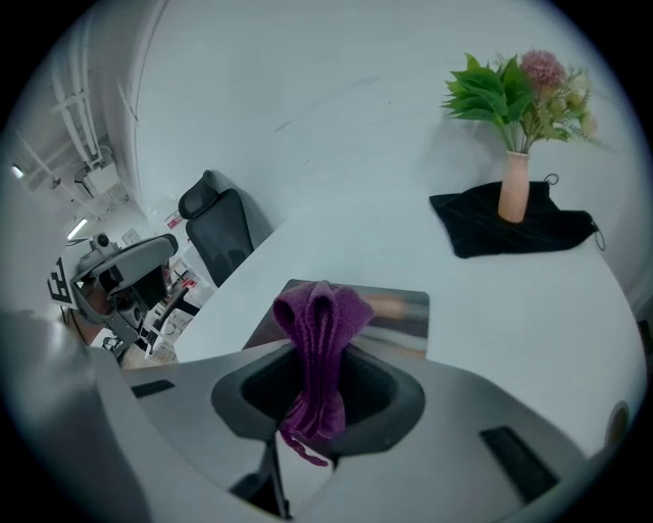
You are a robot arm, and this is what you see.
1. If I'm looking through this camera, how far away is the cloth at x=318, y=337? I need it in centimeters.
8.1 centimeters
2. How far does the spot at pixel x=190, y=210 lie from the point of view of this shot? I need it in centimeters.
69.8 centimeters
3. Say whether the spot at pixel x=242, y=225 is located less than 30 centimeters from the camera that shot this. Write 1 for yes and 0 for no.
0
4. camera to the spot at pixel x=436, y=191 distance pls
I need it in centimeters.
33.1 centimeters
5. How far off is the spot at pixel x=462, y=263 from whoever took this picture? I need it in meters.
0.185 meters
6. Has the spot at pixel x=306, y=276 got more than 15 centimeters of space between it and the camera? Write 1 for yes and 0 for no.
1
